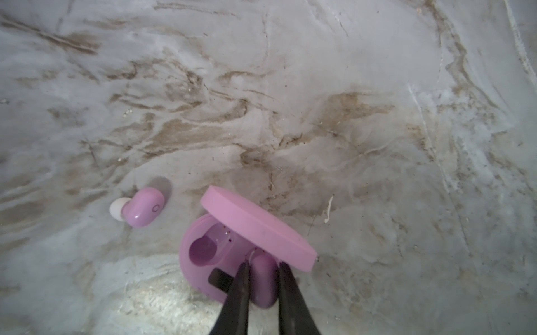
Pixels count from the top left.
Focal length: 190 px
left or right: gripper position relative to the pink earbud at (138, 210) in the image? -> right
To reach the pink earbud at (138, 210), which way would the pink charging case at (249, 235) need to slide across the image, right or left? -> left
Which way in the image should the gripper move, vertically, to back off from the pink charging case at (249, 235)? Reply with up or down. -> down
